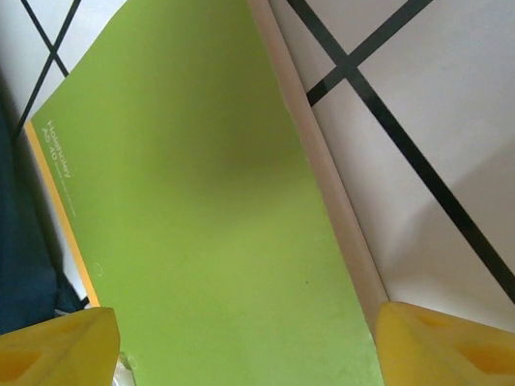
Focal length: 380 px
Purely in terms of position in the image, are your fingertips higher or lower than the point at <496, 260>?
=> Lower
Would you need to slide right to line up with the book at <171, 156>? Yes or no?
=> No
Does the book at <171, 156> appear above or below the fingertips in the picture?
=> Above
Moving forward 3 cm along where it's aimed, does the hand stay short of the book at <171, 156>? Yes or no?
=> Yes
